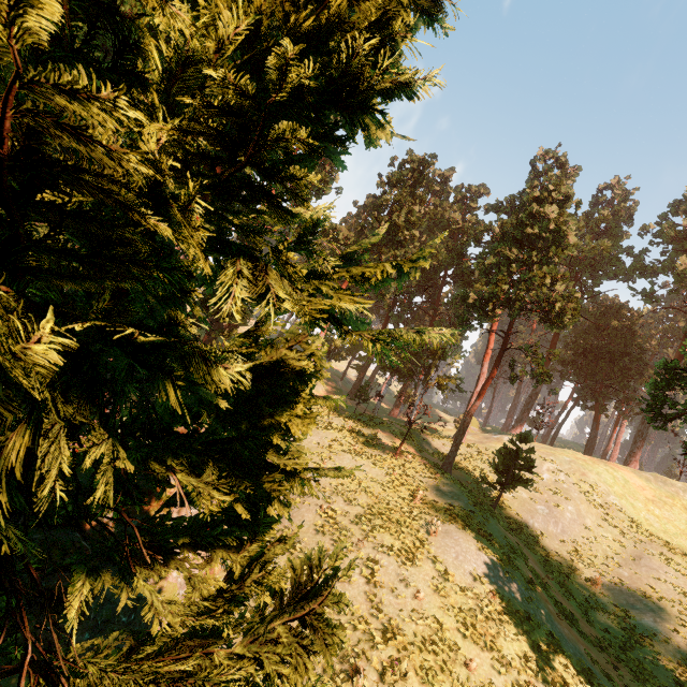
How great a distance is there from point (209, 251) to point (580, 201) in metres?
33.0

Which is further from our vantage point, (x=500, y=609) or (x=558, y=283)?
(x=558, y=283)

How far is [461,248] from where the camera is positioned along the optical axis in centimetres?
4147

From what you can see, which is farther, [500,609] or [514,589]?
[514,589]

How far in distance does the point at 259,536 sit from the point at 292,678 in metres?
1.80

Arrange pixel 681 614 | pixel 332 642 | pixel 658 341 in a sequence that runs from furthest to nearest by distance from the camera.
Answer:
pixel 658 341 → pixel 681 614 → pixel 332 642

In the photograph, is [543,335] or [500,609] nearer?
[500,609]

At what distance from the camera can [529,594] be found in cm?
1532

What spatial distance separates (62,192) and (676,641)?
30.4 metres

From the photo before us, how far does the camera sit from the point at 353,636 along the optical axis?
444 inches

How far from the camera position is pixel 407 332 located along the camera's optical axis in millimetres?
2891

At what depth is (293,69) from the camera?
1.64m

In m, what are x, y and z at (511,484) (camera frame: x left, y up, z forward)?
(-11.96, -10.05, 24.45)

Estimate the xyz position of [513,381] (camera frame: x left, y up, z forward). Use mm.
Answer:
(-13188, -2954, 26625)

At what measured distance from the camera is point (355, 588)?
1293 cm

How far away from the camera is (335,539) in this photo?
1487cm

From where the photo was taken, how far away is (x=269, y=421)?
4387 millimetres

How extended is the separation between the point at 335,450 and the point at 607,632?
1739cm

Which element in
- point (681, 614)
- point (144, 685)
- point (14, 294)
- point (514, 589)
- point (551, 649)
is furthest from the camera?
point (681, 614)

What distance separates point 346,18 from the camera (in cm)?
273

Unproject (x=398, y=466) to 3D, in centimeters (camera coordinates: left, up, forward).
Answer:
(-365, -812, 2269)

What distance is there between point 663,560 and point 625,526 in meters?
3.45

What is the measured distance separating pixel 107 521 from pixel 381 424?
24769 mm
